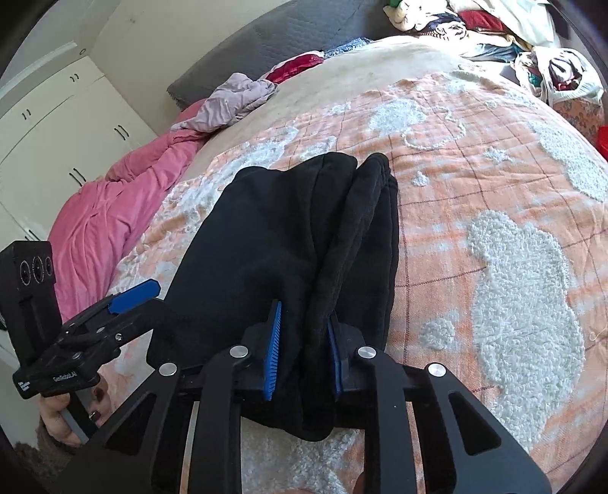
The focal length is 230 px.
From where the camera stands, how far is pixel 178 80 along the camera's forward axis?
63.61 inches

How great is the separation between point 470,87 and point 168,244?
65.0 centimetres

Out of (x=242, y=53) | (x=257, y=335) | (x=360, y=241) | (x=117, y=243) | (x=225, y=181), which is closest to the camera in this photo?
(x=257, y=335)

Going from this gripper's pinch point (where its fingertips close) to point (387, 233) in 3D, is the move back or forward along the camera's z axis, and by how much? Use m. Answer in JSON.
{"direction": "forward", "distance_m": 0.025}

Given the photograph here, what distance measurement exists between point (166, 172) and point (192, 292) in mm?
836

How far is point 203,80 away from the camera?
158.8 cm

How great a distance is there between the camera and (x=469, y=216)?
5.85 inches

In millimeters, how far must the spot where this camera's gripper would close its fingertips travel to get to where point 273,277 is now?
29

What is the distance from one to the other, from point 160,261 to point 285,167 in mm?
296

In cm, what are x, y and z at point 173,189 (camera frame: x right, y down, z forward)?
(-38.3, -17.8, 60.6)

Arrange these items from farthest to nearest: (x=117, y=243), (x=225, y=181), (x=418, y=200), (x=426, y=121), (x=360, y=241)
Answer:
(x=117, y=243) → (x=225, y=181) → (x=426, y=121) → (x=418, y=200) → (x=360, y=241)

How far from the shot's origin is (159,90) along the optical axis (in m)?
1.769

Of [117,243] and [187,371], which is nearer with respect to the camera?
[187,371]

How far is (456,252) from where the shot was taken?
0.460 feet

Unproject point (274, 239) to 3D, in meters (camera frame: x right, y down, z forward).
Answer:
(-0.020, -0.007, 0.170)

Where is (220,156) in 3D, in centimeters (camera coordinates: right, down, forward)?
(-22.8, -25.9, 58.9)

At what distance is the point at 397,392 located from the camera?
0.056m

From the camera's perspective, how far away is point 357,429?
0.102 m

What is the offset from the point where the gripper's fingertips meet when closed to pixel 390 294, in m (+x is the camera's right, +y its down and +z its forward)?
(0.054, -0.008, 0.007)

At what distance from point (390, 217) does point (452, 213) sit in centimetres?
5.7

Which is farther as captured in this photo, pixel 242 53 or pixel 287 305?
pixel 242 53

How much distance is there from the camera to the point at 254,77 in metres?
1.531

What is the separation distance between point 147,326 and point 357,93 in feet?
1.879

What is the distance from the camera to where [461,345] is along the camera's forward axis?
0.101 meters

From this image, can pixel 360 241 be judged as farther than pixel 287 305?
Yes

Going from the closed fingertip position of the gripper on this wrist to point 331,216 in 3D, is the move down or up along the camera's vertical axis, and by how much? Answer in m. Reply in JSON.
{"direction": "up", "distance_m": 0.059}

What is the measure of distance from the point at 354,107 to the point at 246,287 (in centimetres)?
41.0
